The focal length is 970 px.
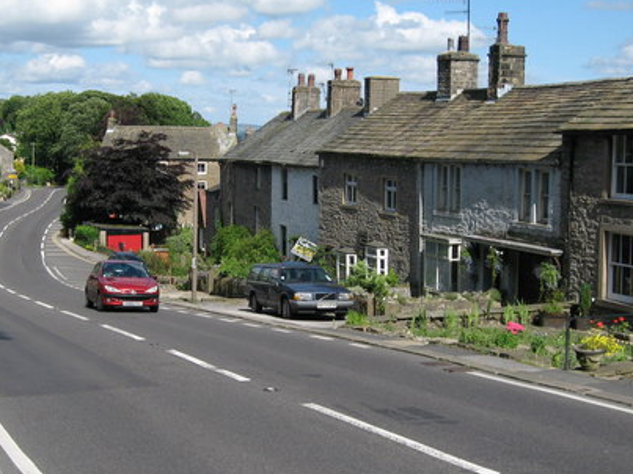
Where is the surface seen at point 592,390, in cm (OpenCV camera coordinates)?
(394, 218, 1407)

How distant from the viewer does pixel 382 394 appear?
13.7 m

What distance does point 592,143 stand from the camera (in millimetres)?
26676

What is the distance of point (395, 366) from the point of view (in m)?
16.8

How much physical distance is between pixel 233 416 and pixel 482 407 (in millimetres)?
3297

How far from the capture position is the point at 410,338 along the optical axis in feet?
70.0

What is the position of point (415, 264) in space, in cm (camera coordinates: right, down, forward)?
(371, 103, 3670)

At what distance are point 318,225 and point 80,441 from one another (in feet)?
116

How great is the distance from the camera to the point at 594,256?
2682 cm

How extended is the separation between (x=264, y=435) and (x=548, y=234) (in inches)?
777

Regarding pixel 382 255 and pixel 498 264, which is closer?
pixel 498 264

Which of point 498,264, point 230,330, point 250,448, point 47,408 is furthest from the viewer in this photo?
point 498,264

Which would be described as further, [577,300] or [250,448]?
[577,300]

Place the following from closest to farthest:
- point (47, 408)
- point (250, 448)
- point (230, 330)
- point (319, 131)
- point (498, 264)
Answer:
point (250, 448) < point (47, 408) < point (230, 330) < point (498, 264) < point (319, 131)

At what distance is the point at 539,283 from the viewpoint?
29.7 meters

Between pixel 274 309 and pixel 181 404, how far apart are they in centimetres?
1785

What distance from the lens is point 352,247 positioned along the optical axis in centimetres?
4075

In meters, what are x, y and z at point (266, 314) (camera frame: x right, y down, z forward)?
(-1.61, 2.49, 31.08)

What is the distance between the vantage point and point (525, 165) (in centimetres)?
3017

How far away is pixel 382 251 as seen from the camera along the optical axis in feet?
126

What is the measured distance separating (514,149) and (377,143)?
9.55 m

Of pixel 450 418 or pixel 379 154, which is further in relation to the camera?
pixel 379 154

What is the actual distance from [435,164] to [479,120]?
219cm
